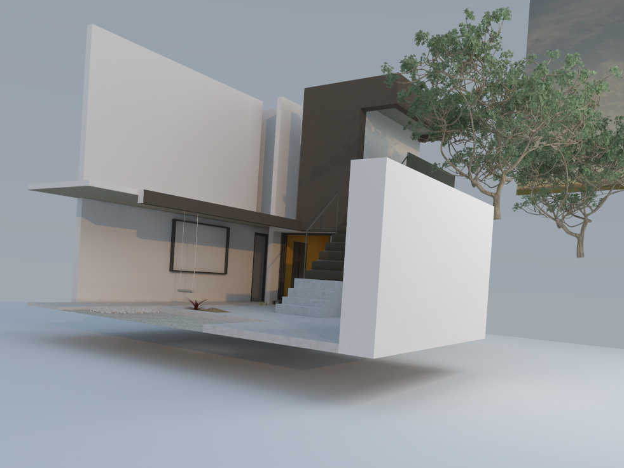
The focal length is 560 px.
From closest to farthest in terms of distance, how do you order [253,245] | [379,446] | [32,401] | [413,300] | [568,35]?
1. [379,446]
2. [32,401]
3. [413,300]
4. [253,245]
5. [568,35]

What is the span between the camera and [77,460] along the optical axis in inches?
168

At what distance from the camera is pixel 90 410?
5764mm

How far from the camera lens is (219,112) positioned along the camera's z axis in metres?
15.2

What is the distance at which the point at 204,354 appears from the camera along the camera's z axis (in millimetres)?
10102

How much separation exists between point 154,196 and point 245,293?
228 inches

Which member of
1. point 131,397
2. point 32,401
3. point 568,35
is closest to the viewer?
point 32,401

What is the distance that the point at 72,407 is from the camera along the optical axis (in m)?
5.85

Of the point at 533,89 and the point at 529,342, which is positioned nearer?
the point at 533,89

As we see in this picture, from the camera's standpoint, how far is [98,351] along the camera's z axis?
970 centimetres

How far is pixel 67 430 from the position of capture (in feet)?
16.5

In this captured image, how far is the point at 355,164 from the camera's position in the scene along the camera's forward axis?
22.6ft

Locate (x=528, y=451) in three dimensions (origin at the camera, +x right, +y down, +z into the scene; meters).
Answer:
(2.10, 2.10, 5.29)

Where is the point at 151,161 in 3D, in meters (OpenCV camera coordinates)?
(-3.75, -1.68, 13.33)

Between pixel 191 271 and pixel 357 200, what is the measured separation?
8.31m

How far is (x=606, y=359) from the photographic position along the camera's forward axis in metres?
13.3

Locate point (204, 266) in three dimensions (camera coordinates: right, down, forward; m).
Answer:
(-2.82, 0.84, 14.69)

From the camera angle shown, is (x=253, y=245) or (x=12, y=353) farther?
(x=253, y=245)

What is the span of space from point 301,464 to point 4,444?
247 centimetres

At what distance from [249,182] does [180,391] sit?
9843mm

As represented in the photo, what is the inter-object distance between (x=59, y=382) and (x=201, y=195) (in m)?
8.17

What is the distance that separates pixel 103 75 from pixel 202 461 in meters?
10.1

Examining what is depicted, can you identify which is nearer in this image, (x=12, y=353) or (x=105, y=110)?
(x=12, y=353)
